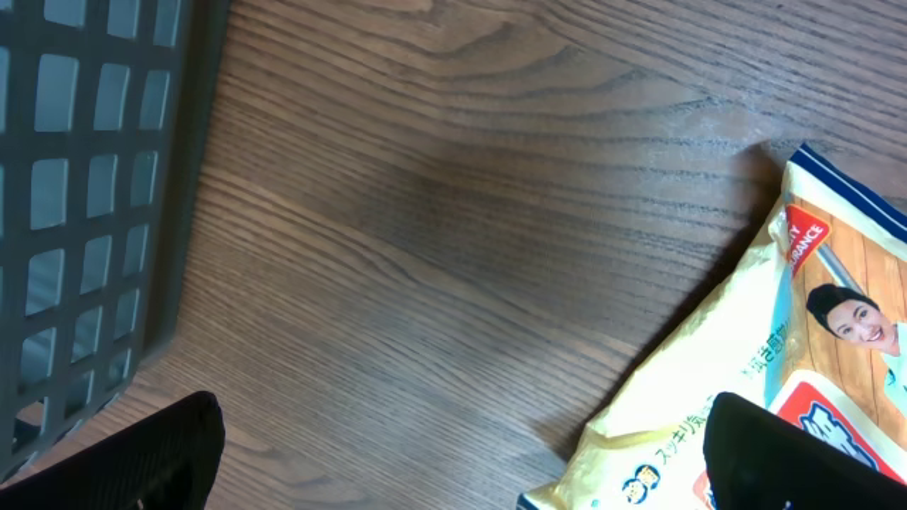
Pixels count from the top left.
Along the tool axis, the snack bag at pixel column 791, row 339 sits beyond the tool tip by 78 millimeters.
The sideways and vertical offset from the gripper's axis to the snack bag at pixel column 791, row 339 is 135 millimeters to the right and 37 millimeters down.
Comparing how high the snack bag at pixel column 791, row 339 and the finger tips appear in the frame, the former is higher.
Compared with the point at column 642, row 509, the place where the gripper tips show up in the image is higher.
